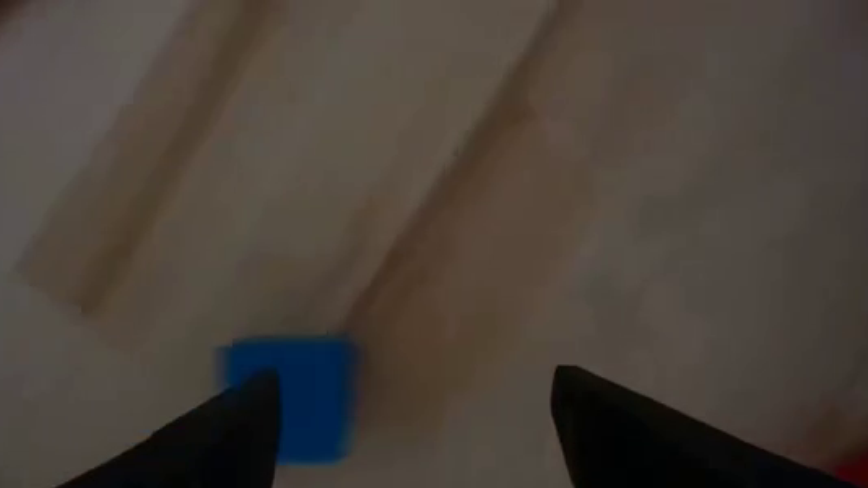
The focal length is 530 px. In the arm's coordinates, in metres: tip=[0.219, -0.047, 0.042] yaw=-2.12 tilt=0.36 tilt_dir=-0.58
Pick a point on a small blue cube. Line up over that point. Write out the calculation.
Small blue cube: pixel (311, 360)
Going straight down, the gripper lands at: (403, 362)
Offset right in the picture ~ -0.025 m
Offset up in the picture ~ 0.005 m
Picture right, in the arm's axes = (cos(yaw), sin(yaw)) = (cos(-2.12), sin(-2.12)) = (-0.522, -0.853)
Picture up, in the arm's axes = (-sin(yaw), cos(yaw)) = (0.853, -0.522)
Move = offset right * picture right + offset up * picture up = -0.025 * (-0.522, -0.853) + 0.005 * (0.853, -0.522) = (0.017, 0.019) m
New position = tip + move = (0.219, -0.047) + (0.017, 0.019) = (0.236, -0.028) m
Length of the move = sqrt(0.017**2 + 0.019**2) = 0.025 m
Lined up already (within 0.02 m)? 0.025 >= 0.02, so no
